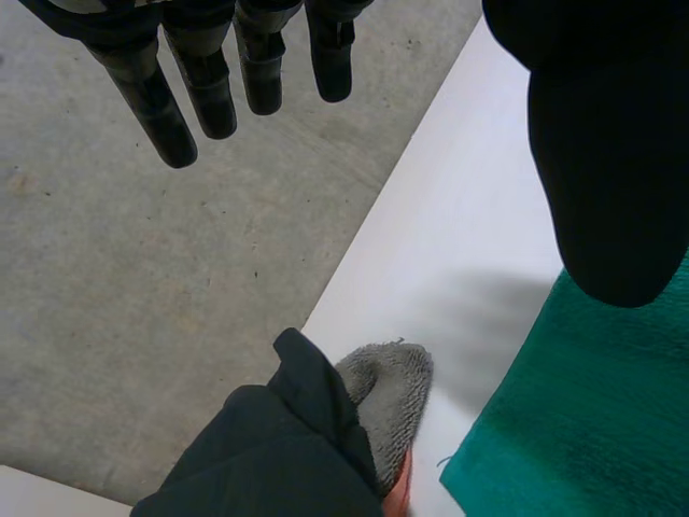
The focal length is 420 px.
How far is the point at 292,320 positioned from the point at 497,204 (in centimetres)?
37.6

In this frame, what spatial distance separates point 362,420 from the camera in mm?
295

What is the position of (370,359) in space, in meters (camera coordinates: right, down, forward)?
(0.018, 0.070, 0.305)

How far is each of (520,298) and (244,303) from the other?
428 millimetres

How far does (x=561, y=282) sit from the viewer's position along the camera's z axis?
0.766ft

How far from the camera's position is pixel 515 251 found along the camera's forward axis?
287 mm

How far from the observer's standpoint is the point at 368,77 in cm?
62.7

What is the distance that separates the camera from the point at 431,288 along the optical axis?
1.183 ft

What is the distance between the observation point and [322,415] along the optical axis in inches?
11.11

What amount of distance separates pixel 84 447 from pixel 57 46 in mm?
513

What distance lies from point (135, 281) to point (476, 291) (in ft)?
1.486

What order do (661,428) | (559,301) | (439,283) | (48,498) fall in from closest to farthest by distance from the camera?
(661,428), (559,301), (439,283), (48,498)

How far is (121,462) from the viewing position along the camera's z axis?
22.59 inches

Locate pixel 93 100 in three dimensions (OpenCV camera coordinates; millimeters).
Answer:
(-317, -203, 526)

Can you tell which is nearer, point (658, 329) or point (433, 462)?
point (658, 329)

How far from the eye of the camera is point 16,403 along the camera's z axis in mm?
532

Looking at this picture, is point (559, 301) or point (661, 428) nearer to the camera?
point (661, 428)

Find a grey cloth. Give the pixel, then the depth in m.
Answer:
(389, 382), 0.288 m
